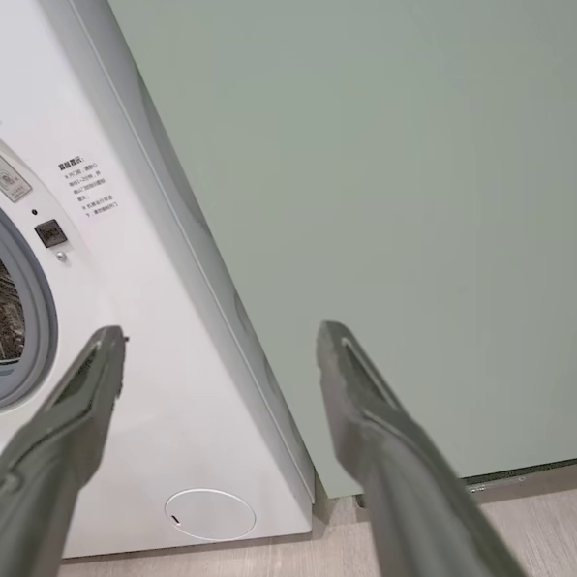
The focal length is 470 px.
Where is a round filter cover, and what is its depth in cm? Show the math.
Position in the image: (209, 513)
Edge pixels: (167, 515), (255, 515)
Size in pixels = 255 - 167 = 88 px
Real size ≈ 11.0 cm
Distance = focal length × real size / size in pixels = 470 × 11.0 / 88 = 58.8 cm
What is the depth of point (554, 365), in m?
0.42
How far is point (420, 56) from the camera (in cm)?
30.7
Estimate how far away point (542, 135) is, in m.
0.32
